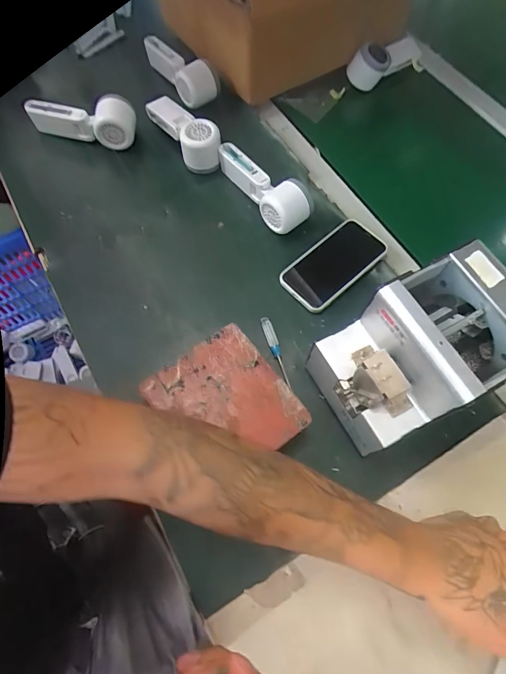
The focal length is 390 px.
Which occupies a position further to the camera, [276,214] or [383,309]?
[276,214]

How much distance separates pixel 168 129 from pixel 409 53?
17.59 inches

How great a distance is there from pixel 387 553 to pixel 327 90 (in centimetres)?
68.1

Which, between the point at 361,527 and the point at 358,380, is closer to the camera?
the point at 361,527

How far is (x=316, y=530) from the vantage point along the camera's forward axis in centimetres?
29.3

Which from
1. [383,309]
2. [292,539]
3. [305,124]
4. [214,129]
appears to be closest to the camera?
[292,539]

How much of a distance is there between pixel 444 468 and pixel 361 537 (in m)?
0.192

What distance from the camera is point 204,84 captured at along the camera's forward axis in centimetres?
63.8

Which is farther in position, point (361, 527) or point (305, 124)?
point (305, 124)

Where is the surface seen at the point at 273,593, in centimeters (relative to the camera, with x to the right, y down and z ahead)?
(2.0, 25.1, 38.5)

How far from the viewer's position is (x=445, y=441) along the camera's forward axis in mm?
447

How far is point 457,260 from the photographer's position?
0.375 m

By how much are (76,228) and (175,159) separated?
0.626 feet

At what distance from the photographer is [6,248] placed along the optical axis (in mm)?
1012

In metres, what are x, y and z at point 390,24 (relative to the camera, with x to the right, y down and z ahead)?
(0.231, -0.528, 0.665)

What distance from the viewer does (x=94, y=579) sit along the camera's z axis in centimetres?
47.1

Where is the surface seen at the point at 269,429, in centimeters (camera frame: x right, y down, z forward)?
(1.7, 9.6, 41.1)

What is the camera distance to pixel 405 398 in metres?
0.382

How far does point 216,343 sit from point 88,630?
1.208 feet

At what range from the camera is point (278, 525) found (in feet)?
0.951

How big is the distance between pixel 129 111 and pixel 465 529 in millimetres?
661

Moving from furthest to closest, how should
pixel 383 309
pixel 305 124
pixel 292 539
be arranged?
pixel 305 124 > pixel 383 309 > pixel 292 539

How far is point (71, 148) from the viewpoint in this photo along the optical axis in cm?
64.1
